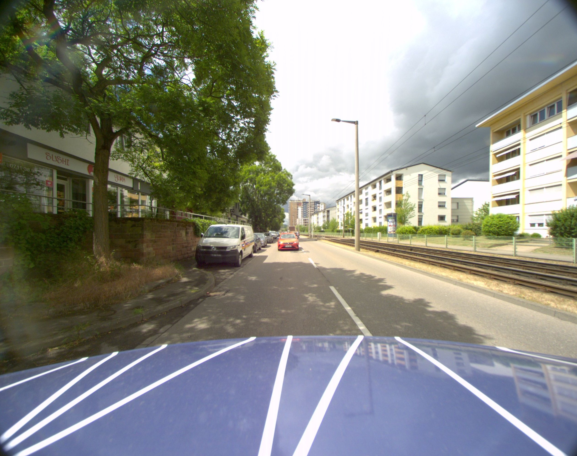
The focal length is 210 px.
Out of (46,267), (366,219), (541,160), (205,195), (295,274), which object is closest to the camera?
(46,267)

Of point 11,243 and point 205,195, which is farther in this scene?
point 205,195

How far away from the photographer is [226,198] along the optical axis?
22.5 ft

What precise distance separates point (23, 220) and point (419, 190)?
1954 inches

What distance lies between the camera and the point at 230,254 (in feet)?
28.6

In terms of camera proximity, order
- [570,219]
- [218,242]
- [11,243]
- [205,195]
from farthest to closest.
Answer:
[570,219], [218,242], [205,195], [11,243]

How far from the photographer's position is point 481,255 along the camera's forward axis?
13432 millimetres

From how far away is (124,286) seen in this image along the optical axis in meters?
4.59

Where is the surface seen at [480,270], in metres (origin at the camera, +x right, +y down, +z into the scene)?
(8.31, 1.83, 8.94)

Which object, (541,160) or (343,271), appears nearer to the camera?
(343,271)

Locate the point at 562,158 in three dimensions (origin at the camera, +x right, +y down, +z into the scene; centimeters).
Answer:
(2441, -619, 1846)

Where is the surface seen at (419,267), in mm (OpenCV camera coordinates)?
(5784, 1748, 9121)

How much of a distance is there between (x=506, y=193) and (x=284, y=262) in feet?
95.3

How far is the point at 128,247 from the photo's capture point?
7.00m

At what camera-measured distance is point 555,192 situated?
19.3 metres

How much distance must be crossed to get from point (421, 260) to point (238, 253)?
10.2 m

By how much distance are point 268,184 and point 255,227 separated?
9.11m

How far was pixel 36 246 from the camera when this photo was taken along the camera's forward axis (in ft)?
15.2

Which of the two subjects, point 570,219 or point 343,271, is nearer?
point 343,271

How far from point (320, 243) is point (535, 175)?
22804mm

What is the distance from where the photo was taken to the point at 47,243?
5131 mm

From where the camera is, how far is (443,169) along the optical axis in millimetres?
41917

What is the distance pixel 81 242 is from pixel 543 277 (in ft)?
50.9
